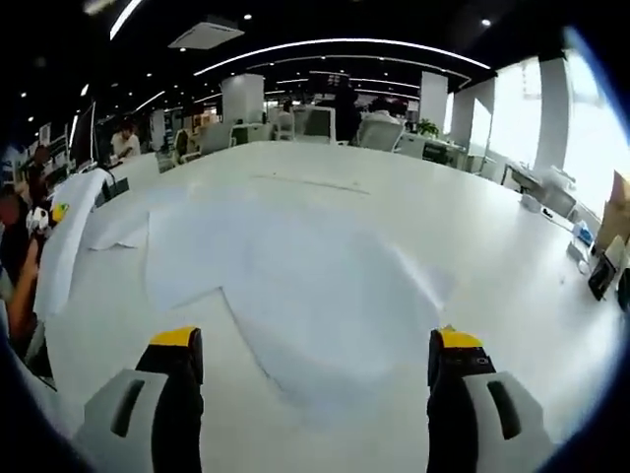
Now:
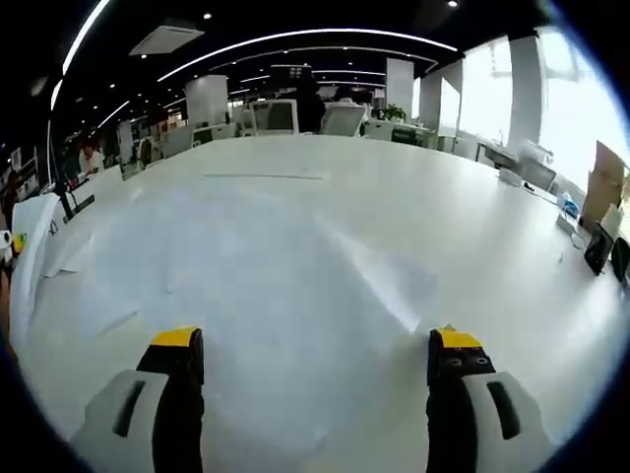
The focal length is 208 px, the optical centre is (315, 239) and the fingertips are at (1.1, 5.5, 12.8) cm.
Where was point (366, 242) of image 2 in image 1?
[406, 251]
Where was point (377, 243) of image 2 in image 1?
[412, 253]
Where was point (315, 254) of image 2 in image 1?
[356, 259]
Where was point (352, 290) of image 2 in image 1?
[388, 290]
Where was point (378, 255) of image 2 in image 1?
[412, 263]
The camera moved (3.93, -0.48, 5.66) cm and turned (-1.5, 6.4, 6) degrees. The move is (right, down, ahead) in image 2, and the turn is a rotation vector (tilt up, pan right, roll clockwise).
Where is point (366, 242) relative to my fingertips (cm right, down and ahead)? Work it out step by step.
Match in image 1: (406, 251)
Lens distortion: too large to triangulate
Depth: about 19.2 cm
Right of the camera = (x - centre x) * depth / focal length = (366 - 315) * 19.2 / 208 = 4.7 cm
Down from the camera = (y - centre y) * depth / focal length = (242 - 239) * 19.2 / 208 = 0.3 cm
Offset = (right, down, depth) - fingertips = (4.7, 0.3, 19.2) - (1.1, 5.5, 12.8) = (3.6, -5.2, 6.4) cm
Would the fingertips close on that exact spot? no
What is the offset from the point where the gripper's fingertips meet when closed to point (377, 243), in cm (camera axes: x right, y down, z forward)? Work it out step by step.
Match in image 1: (412, 253)
Lens distortion: too large to triangulate
Depth: about 19.0 cm
Right of the camera: about 5.9 cm
Down from the camera: about 0.4 cm
Offset = (right, down, depth) - fingertips = (5.9, 0.4, 19.0) - (1.1, 5.5, 12.8) = (4.8, -5.1, 6.2) cm
Would the fingertips close on that exact spot? no
